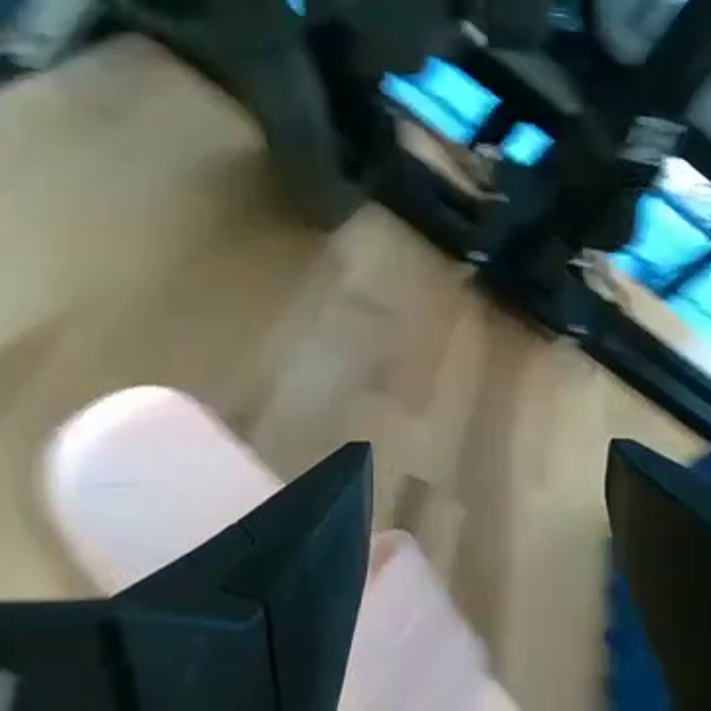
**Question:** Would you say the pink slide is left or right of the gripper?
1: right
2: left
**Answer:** 2

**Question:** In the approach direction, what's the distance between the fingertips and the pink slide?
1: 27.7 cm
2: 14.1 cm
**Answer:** 2

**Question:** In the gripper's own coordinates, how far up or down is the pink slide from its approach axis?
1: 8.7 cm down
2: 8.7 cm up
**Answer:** 1

